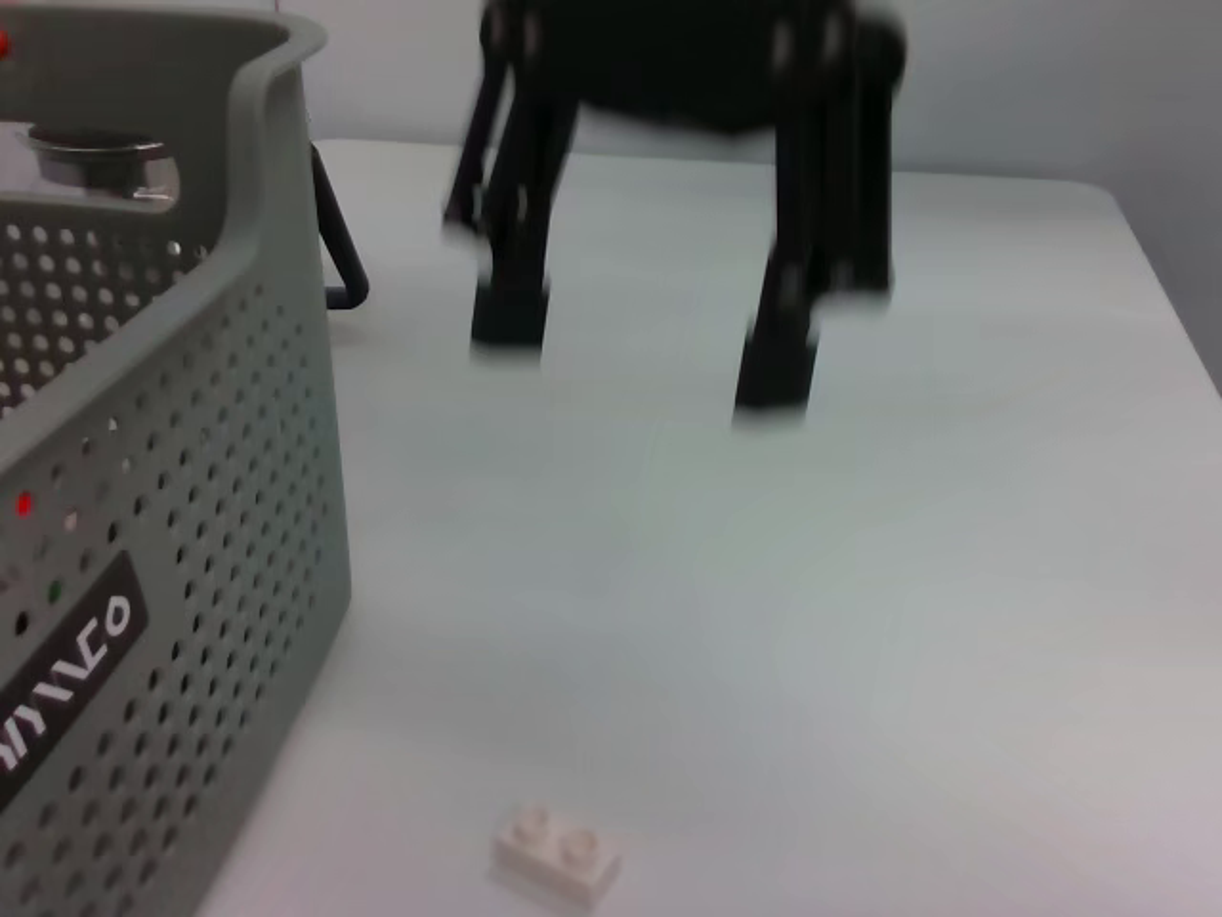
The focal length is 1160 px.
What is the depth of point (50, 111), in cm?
36.5
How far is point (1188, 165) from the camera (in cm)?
79.5
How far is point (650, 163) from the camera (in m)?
0.833
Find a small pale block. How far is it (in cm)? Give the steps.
Position in the image: (562, 854)
Edges: (504, 827), (612, 880)
Apparent size = √((612 − 504)² + (880 − 827)²) = 120 px
Physical size ≈ 3.2 cm
Depth = focal length × physical size / apparent size = 1160 × 3.2 / 120 = 30.9 cm
